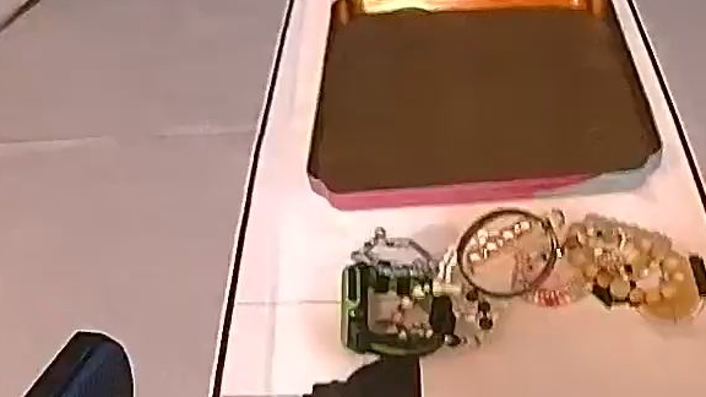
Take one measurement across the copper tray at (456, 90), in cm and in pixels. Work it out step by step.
Real size: about 25.8 cm
Opposite edges: (319, 99), (640, 84)
Size in the image = sqrt((640 - 319)^2 + (99 - 84)^2) = 321 px
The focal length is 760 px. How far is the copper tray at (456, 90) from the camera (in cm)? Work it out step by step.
Distance from the camera = focal length * real size / size in the image = 760 * 25.8 / 321 = 61.1 cm
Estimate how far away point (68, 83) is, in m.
0.639
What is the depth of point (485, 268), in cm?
47.2
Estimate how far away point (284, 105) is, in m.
0.600
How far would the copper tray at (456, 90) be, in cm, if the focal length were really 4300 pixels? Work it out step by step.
Distance from the camera = focal length * real size / size in the image = 4300 * 25.8 / 321 = 345.6 cm
